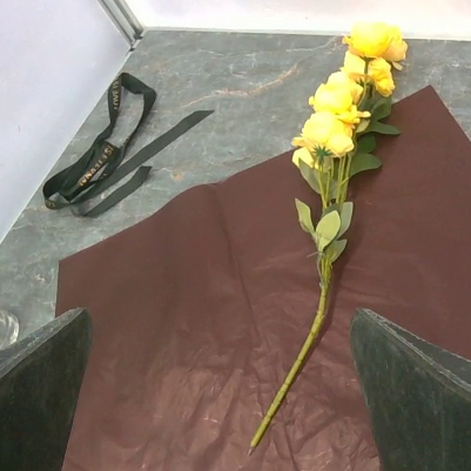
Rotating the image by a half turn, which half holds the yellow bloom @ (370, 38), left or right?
left
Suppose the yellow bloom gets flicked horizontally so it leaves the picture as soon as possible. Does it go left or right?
right
